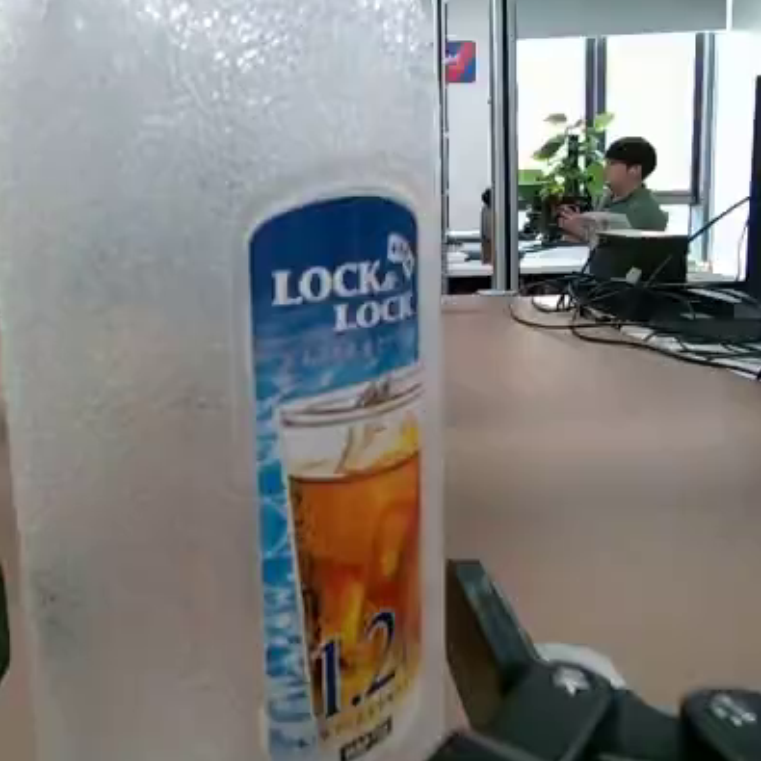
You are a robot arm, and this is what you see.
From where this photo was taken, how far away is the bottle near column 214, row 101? Around 4.5 inches
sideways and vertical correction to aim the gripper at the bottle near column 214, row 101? Left 0.0 inches, up 3.6 inches
